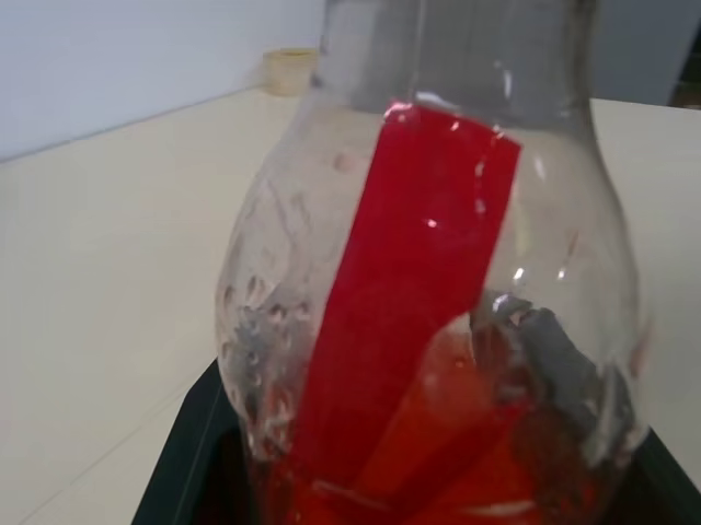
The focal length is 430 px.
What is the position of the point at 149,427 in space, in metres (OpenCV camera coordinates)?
(-0.086, 0.070, 0.183)

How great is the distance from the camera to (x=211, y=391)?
0.068 meters

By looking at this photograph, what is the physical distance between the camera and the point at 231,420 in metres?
0.061

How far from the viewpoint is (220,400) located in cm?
6.4

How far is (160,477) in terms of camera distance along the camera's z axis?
6.4 centimetres

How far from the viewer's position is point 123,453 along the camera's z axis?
17.3 cm

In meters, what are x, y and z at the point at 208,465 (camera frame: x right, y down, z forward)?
(-0.020, 0.029, 0.061)

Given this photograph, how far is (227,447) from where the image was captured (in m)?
0.061

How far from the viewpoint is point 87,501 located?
0.514 feet

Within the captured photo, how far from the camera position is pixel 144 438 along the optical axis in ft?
0.586

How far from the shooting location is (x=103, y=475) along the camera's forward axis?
0.165m
